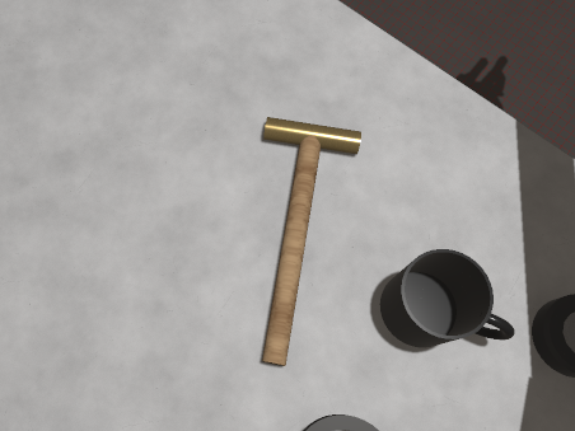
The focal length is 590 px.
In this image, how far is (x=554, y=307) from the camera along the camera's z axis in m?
0.636

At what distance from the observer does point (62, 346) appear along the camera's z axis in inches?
24.78

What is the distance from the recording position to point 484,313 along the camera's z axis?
572 mm

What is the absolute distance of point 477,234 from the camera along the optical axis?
0.689m

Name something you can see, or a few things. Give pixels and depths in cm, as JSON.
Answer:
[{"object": "hammer", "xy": [298, 220], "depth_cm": 65.7}, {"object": "mug", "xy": [440, 301], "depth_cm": 66.1}]

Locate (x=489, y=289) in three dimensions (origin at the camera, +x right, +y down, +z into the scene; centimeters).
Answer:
(18.3, 6.7, 56.9)

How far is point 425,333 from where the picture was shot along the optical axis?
563 millimetres

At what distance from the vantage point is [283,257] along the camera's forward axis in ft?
2.127

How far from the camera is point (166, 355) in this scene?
0.633 meters

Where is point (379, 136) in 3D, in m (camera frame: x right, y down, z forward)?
(0.108, -0.094, 0.718)

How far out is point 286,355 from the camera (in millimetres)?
624
